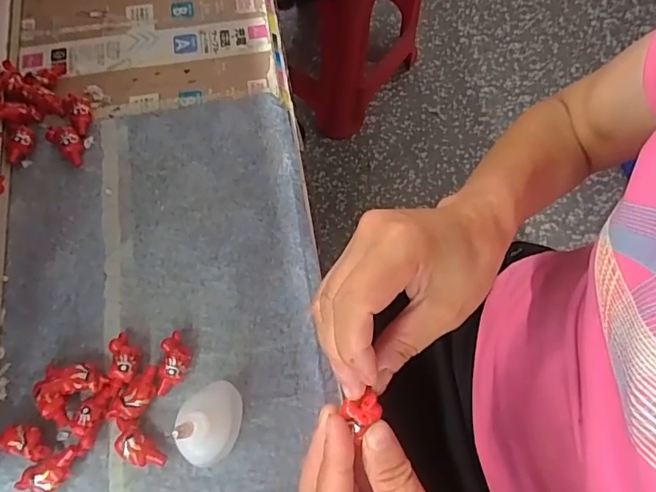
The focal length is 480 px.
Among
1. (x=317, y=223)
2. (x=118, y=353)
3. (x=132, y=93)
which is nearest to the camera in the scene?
(x=118, y=353)

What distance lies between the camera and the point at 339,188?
44.80 inches

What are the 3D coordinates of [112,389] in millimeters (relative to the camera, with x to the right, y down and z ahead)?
(-134, 89, 299)

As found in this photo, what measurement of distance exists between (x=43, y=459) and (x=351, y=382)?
196 mm

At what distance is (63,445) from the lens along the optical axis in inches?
11.74

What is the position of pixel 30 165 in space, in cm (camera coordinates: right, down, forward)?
(-22.9, -6.2, 35.8)

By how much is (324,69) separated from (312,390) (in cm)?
91.8

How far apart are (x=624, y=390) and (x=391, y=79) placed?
3.566ft

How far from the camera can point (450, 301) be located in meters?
0.25

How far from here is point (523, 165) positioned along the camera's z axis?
332mm

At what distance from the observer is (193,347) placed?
0.32 meters

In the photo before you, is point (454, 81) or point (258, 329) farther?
point (454, 81)

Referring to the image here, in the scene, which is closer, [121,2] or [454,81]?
[121,2]

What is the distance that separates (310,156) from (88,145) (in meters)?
0.82

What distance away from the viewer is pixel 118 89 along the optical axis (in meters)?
0.38

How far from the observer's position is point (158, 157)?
36.4 cm

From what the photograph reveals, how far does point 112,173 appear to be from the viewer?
35.8 cm

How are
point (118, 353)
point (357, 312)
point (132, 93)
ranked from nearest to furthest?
1. point (357, 312)
2. point (118, 353)
3. point (132, 93)

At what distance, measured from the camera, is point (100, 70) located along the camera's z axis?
1.265ft

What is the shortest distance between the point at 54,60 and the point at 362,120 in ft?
2.93

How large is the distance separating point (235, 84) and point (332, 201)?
748 millimetres

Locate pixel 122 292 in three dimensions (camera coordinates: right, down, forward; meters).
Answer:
(-0.142, 0.032, 0.329)

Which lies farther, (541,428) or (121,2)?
(121,2)
